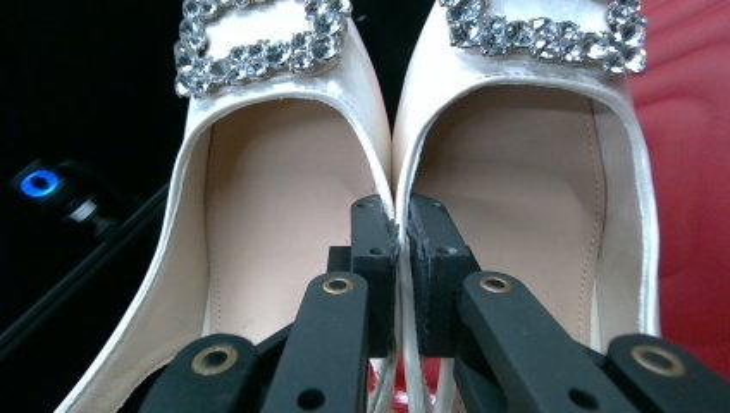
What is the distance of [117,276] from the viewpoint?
3.045 feet

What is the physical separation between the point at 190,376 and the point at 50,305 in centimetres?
101.2

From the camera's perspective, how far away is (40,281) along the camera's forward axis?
789 millimetres

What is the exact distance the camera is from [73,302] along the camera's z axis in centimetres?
84.3

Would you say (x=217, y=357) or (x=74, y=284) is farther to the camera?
(x=74, y=284)

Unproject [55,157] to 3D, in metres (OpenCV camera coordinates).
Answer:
(-0.649, -0.103, 0.781)

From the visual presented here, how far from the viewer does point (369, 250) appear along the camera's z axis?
0.254 ft

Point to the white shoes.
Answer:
[274, 224]

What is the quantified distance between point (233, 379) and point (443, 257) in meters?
0.04

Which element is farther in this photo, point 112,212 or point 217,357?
point 112,212

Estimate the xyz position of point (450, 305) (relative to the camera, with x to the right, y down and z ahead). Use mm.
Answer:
(17, 20, 75)

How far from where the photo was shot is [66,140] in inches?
30.96

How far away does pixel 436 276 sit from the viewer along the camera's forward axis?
2.91 inches

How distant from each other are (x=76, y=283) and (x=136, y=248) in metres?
0.15

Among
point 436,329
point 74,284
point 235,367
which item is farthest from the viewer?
point 74,284

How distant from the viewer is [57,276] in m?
0.81

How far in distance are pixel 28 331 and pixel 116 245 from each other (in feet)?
0.76

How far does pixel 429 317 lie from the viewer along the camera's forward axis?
0.249ft
